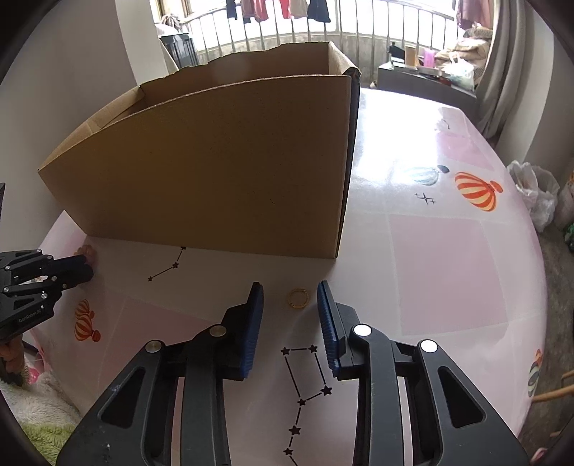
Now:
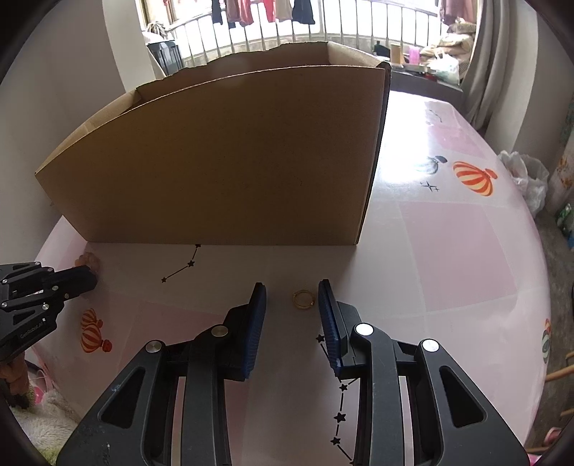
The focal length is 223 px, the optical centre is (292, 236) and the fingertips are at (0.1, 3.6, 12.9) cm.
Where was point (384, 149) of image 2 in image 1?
[379, 158]
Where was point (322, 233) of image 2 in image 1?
[299, 243]
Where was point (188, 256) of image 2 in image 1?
[173, 257]
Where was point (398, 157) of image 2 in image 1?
[396, 166]
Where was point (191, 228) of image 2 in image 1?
[182, 230]
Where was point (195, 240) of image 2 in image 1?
[183, 242]
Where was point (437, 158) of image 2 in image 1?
[438, 168]
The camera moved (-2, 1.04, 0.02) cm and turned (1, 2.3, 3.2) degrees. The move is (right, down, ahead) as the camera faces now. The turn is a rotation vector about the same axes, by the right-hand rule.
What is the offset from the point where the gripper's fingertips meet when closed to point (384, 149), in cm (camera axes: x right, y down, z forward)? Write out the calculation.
Same point in image 1: (379, 158)
Lens distortion: too large to triangulate
Estimated depth ≈ 22.9 cm
Right of the camera ≈ 10.7 cm
Down from the camera ≈ -10.1 cm
From the fingertips = (right, down, depth) − fingertips = (10.7, -10.1, 22.9) − (0.1, 3.6, 12.9) = (10.6, -13.7, 10.0) cm
If I closed now, would that point be between the fingertips? no
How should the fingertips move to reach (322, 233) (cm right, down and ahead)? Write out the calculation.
Same point in image 1: (299, 243)
Lens distortion: small
Corrected for the turn = (299, 243) rotated by (-1, -2.3, -3.2) degrees = (291, 247)
Disparity in x = 291 − 322 = -31 px
Pixels from centre = 291 − 292 = -1 px
Depth = (focal length × move right − pixels from centre × move ahead) ÷ disparity = (223 × (-2) − (-1) × 0.02) ÷ (-31) = (-446 − (-0.02)) ÷ (-31) = -445.98 ÷ (-31) = 14.4 cm
Right of the camera = (x − centre x) × depth ÷ focal length = (322 − 292) × 14.4 ÷ 223 = 1.9 cm
Down from the camera = (y − centre y) × depth ÷ focal length = (233 − 236) × 14.4 ÷ 223 = -0.2 cm
From the fingertips = (right, down, depth) − fingertips = (1.9, -0.2, 14.4) − (0.1, 3.6, 12.9) = (1.8, -3.8, 1.5) cm
If I closed now, would that point be between the fingertips? no
